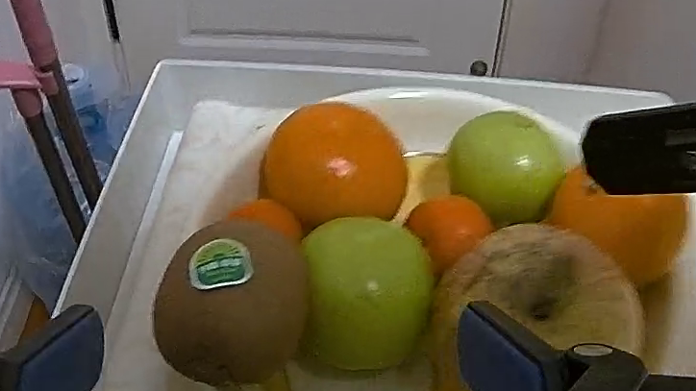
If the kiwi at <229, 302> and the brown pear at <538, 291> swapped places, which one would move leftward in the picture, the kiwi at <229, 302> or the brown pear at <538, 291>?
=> the brown pear
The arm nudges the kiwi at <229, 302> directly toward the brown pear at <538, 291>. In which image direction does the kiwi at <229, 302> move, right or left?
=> right
